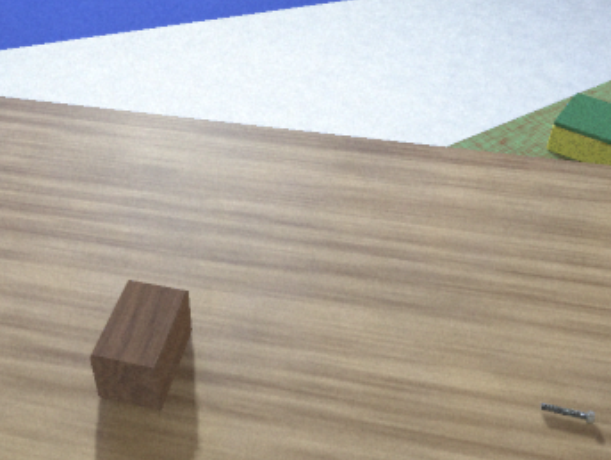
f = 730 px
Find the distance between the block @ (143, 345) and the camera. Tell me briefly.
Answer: The block @ (143, 345) is at a depth of 28.0 cm.
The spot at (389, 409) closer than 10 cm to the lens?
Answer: no
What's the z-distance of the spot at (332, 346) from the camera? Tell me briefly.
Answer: The depth of the spot at (332, 346) is 31.9 cm.
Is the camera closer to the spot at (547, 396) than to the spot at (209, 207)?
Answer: yes
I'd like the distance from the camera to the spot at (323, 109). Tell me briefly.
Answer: The estimated depth of the spot at (323, 109) from the camera is 243.5 cm.
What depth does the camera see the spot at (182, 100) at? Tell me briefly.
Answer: The range from the camera to the spot at (182, 100) is 244.6 cm.
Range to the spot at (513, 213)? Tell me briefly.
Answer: Seen from the camera, the spot at (513, 213) lies at a depth of 38.7 cm.
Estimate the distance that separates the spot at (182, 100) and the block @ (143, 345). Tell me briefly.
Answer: Taking depth into account, the spot at (182, 100) and the block @ (143, 345) are 224.9 cm apart.
